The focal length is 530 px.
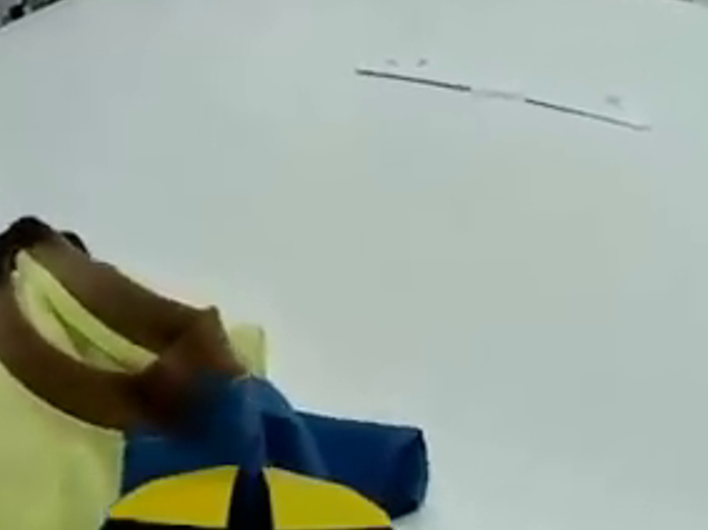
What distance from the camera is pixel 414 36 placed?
596mm

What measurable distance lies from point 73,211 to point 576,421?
1.179 feet

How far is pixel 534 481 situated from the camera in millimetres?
184

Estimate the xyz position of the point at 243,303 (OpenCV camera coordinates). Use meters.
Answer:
(-0.057, 0.021, 0.270)

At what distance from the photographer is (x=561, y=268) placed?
0.891ft

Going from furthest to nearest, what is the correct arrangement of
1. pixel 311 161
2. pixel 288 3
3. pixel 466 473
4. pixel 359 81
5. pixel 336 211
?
1. pixel 288 3
2. pixel 359 81
3. pixel 311 161
4. pixel 336 211
5. pixel 466 473

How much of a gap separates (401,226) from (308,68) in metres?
0.31

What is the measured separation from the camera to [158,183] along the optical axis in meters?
0.38

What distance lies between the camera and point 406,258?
0.948ft

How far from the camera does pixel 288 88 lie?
0.50 m

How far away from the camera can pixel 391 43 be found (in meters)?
0.58

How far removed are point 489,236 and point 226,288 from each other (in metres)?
0.15

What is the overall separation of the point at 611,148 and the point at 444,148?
133 mm

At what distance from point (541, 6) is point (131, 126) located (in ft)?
1.98

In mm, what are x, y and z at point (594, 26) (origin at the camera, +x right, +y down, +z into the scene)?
(336, -300, 600)

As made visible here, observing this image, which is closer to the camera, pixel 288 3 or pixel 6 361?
pixel 6 361

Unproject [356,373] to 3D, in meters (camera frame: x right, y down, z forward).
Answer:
(0.002, 0.048, 0.231)

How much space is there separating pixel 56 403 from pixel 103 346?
0.03 meters

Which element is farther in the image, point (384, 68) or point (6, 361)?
point (384, 68)

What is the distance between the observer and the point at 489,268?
277 millimetres

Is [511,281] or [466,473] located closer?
[466,473]

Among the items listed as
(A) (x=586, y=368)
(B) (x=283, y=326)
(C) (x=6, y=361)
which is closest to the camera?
(C) (x=6, y=361)

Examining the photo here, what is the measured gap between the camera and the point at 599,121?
39.6cm
